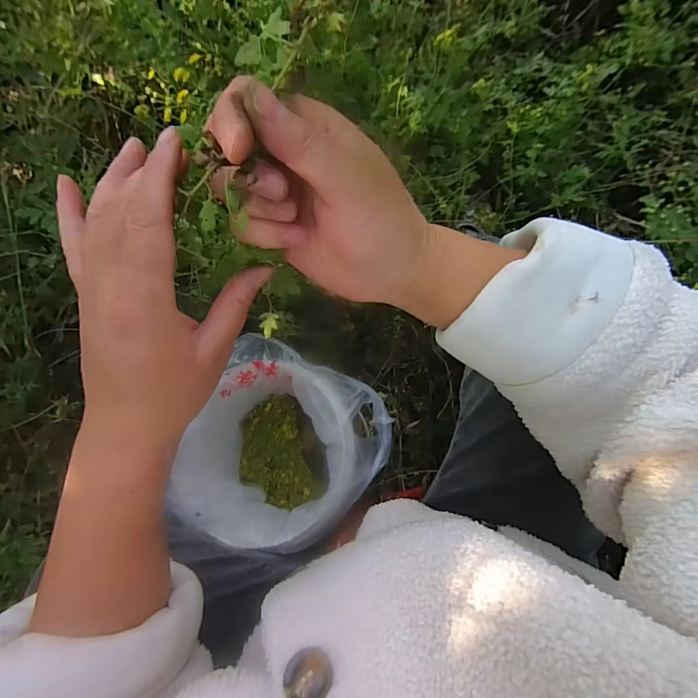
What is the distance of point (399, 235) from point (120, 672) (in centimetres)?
28.6

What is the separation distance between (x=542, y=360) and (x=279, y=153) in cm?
16.8

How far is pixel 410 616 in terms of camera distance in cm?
20.1

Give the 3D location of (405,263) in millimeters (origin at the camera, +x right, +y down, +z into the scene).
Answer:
(28, -42, 204)

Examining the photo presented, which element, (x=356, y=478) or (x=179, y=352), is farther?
(x=356, y=478)

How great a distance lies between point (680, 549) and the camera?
0.542ft

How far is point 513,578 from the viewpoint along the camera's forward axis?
0.562ft

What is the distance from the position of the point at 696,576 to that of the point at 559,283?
133 mm

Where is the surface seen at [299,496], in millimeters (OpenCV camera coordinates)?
(-80, 239, 655)

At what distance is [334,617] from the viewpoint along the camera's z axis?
218 millimetres

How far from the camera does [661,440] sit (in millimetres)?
200

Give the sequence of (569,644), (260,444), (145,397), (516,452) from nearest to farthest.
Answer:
1. (569,644)
2. (145,397)
3. (516,452)
4. (260,444)

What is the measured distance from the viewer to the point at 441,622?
0.189 metres

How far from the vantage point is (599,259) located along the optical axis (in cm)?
21.4

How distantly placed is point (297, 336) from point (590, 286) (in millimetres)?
446

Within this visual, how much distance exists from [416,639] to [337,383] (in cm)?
33.0

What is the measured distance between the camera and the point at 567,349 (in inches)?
8.59

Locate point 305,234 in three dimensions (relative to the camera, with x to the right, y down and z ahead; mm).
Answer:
(-21, -56, 202)

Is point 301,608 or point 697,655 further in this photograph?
point 301,608

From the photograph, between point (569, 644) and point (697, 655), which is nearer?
point (697, 655)

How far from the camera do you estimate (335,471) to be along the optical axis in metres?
0.487

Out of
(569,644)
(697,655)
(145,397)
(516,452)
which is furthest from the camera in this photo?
(516,452)

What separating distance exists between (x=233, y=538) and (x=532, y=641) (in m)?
0.382
